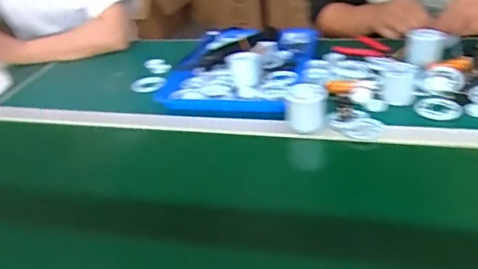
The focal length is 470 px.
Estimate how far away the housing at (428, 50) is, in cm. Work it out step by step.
Opposite edges: (404, 47), (445, 47)
Actual size ≈ 7.3 cm
Apparent size = 445 - 404 = 41 px
Distance from the camera = focal length · actual size / apparent size = 470 · 7.3 / 41 = 83.7 cm
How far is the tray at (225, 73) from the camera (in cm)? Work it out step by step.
Opposite edges: (154, 99), (317, 34)
Actual size ≈ 34.9 cm
Apparent size = √((317 - 154)² + (99 - 34)²) = 175 px
Distance from the camera = focal length · actual size / apparent size = 470 · 34.9 / 175 = 93.7 cm
